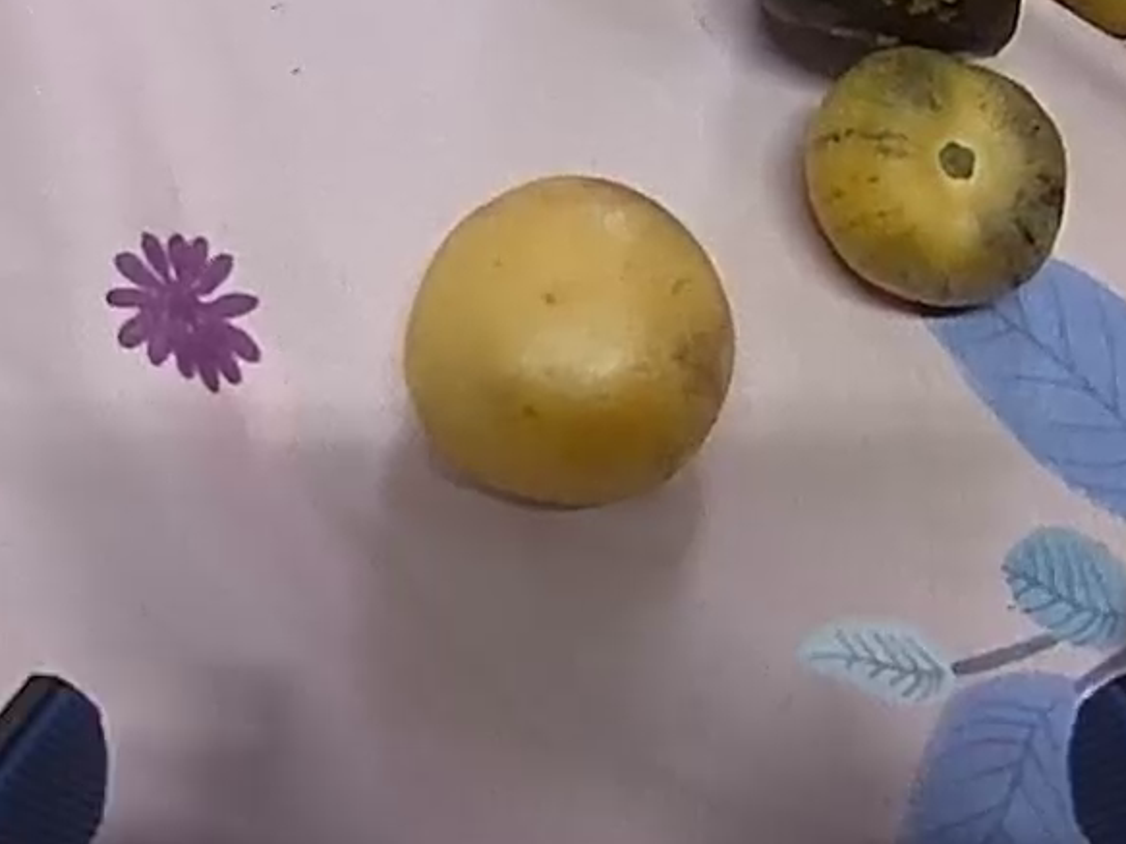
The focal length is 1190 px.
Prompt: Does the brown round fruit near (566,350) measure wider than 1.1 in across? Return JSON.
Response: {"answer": true}

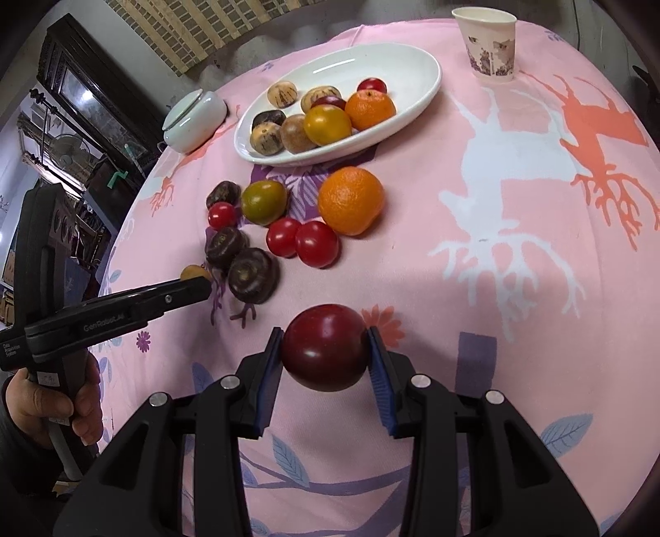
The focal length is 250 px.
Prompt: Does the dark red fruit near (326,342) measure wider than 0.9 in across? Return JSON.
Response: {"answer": true}

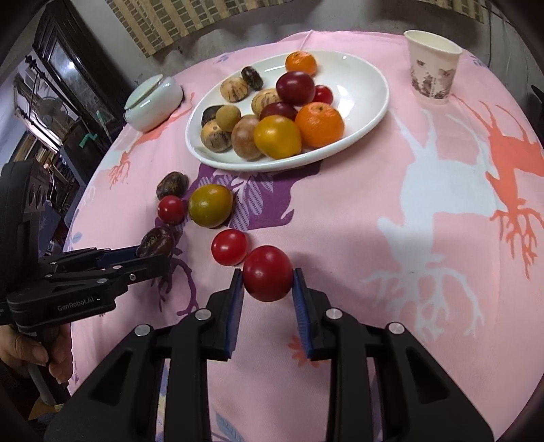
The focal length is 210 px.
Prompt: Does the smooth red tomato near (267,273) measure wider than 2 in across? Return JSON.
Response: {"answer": false}

